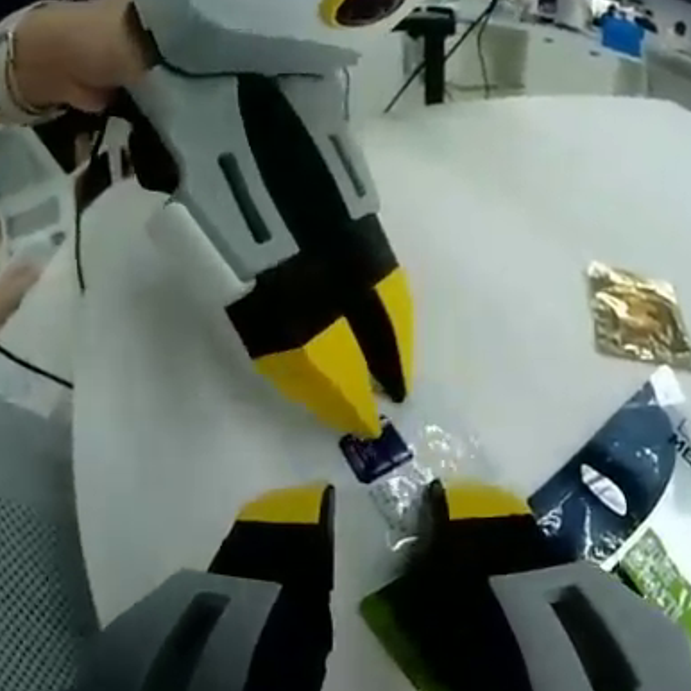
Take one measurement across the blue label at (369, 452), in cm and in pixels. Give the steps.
Physical span ≈ 2.2 cm
Endpoints: (348, 465), (399, 435)
Apparent span = √((399 − 348)² + (465 − 435)²) = 59 px
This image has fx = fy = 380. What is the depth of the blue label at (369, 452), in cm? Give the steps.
Depth = focal length × physical span / apparent span = 380 × 2.2 / 59 = 14.2 cm
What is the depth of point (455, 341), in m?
0.169
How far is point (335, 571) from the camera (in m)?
0.104
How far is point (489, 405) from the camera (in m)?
0.146
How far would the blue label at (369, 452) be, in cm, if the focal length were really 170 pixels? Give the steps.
Depth = focal length × physical span / apparent span = 170 × 2.2 / 59 = 6.3 cm
